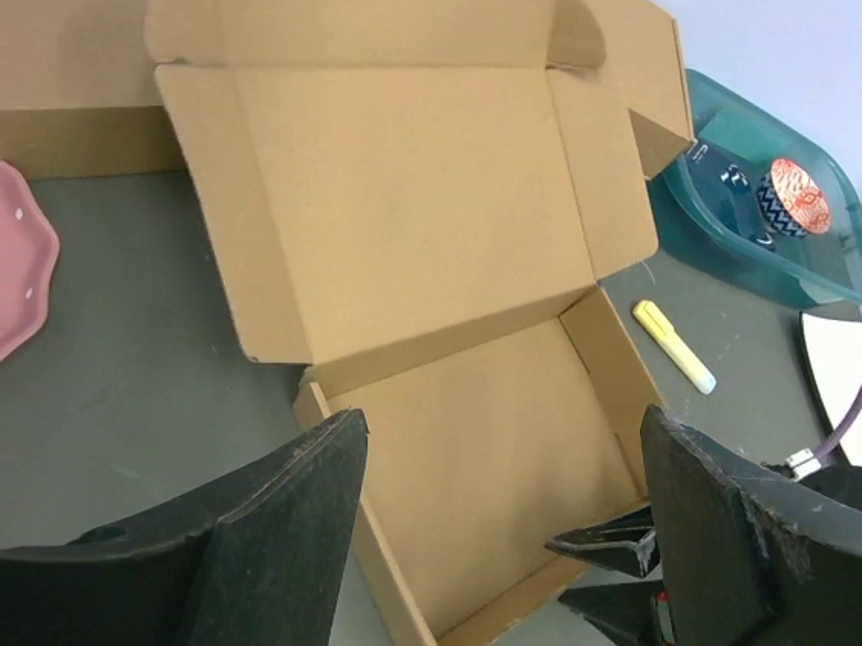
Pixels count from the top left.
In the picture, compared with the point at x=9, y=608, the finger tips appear higher.
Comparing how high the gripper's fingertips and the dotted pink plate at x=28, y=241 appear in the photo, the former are lower.
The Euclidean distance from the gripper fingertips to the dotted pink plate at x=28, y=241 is 0.35 m.
